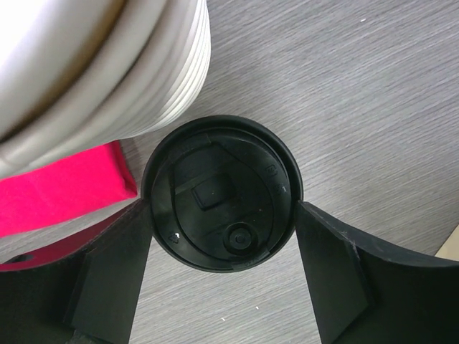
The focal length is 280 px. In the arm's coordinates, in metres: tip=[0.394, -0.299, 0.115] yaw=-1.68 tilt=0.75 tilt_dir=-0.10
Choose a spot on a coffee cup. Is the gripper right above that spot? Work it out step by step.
Coffee cup: pixel (216, 178)
Going straight down, the gripper lands at: (223, 207)
Gap right in the picture: about -0.004 m
Gap up in the picture: about 0.016 m
Picture right, in the arm's axes = (cos(yaw), sin(yaw)) = (cos(-1.68), sin(-1.68)) = (-0.109, -0.994)
Picture up, in the arm's axes = (-sin(yaw), cos(yaw)) = (0.994, -0.109)
Move = gap right * picture right + gap up * picture up = -0.004 * (-0.109, -0.994) + 0.016 * (0.994, -0.109) = (0.016, 0.002) m
Target = tip + move = (0.394, -0.299) + (0.016, 0.002) = (0.410, -0.297) m
Distance to move = sqrt(0.016^2 + 0.002^2) = 0.016 m
Lined up (within 0.02 m)? 0.016 < 0.02, so yes
